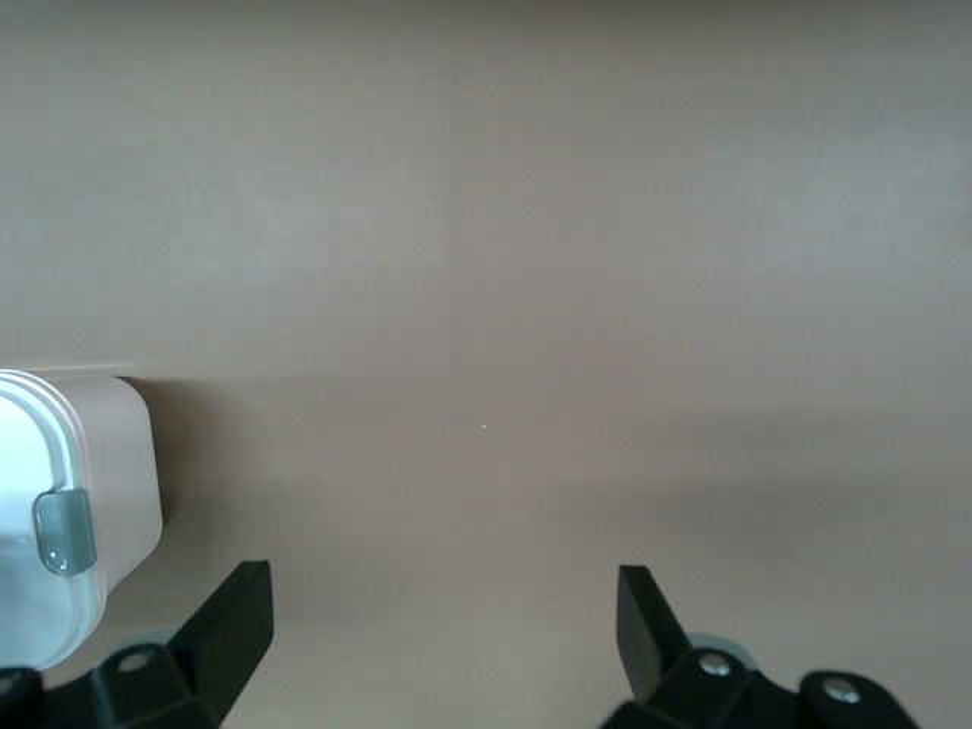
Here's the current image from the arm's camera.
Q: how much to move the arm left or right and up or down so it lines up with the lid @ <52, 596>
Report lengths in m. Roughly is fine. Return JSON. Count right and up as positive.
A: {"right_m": -0.32, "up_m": -0.15}
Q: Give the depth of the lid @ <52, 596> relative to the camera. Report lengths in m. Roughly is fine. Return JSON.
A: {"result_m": 0.45}
